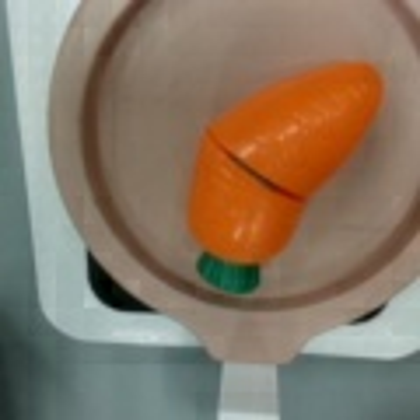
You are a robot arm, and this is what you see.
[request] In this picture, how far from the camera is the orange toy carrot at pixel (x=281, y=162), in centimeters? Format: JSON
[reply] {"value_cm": 13.6}
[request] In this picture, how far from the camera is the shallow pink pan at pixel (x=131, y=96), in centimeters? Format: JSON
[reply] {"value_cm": 16.8}
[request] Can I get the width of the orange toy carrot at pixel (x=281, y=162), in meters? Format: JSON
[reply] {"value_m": 0.031}
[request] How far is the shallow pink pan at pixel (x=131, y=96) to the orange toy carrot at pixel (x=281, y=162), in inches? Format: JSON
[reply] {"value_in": 2.4}
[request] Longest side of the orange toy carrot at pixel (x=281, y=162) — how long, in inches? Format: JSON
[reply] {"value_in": 2.4}
